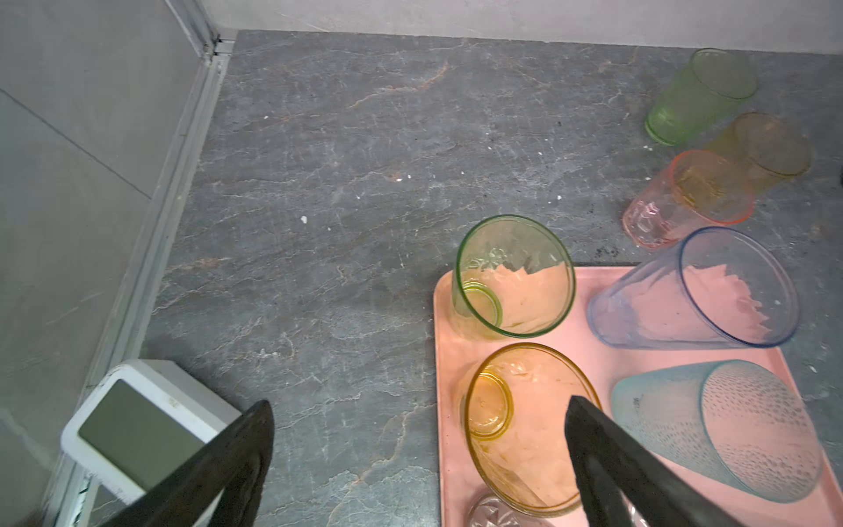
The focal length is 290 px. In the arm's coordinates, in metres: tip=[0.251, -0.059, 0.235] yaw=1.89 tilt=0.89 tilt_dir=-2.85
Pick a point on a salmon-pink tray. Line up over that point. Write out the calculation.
Salmon-pink tray: at (607, 365)
Going straight down, the gripper lands at: (410, 401)
Gap right in the picture ≈ 0.214 m
Gap up in the picture ≈ 0.032 m
Picture right, in the arm's axes = (cos(yaw), sin(yaw)) = (cos(1.89), sin(1.89)) = (-0.314, 0.949)
Picture up, in the arm's axes = (-sin(yaw), cos(yaw)) = (-0.949, -0.314)
Move = gap right * picture right + gap up * picture up = 0.214 * (-0.314, 0.949) + 0.032 * (-0.949, -0.314) = (-0.098, 0.193) m
New position = tip + move = (0.251, -0.059) + (-0.098, 0.193) = (0.153, 0.134) m
Length of the move = sqrt((-0.098)^2 + 0.193^2) = 0.216 m
Lined up to begin with (within 0.02 m)? 0.216 >= 0.02, so no
